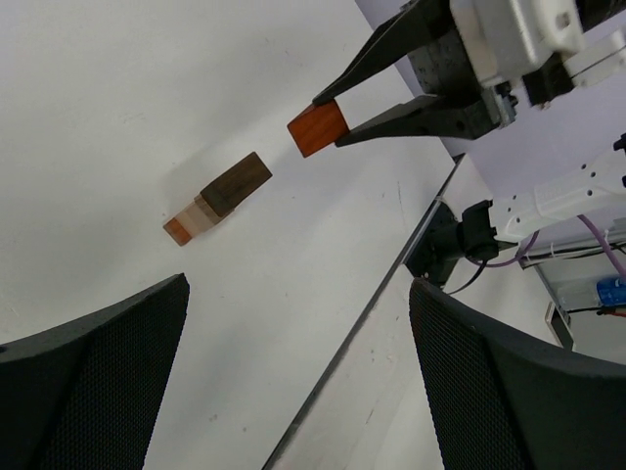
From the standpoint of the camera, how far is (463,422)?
3.73 inches

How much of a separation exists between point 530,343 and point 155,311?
0.339ft

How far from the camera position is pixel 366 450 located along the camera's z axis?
0.52 metres

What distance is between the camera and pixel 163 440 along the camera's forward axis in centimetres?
36.7

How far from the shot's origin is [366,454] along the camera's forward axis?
0.52 m

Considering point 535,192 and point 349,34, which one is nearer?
point 535,192

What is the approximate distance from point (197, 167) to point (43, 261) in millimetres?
189

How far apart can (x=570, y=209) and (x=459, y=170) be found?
1.212 feet

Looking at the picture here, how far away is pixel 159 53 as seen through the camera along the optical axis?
0.46 m

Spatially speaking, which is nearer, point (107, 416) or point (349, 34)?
point (107, 416)

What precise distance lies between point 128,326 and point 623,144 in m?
0.53

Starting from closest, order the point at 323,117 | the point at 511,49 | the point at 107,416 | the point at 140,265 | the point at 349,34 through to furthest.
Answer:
the point at 107,416 → the point at 511,49 → the point at 323,117 → the point at 140,265 → the point at 349,34

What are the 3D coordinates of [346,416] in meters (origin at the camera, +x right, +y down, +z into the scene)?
(0.046, 0.237, 0.505)

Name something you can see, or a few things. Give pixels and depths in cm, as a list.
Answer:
- dark brown block (238, 183): 34.9 cm

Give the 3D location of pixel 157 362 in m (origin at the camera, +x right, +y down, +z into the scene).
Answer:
(-0.049, 0.040, 0.121)

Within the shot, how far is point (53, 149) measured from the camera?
367 mm

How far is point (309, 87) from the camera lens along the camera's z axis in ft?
2.02

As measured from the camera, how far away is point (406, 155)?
0.74 meters
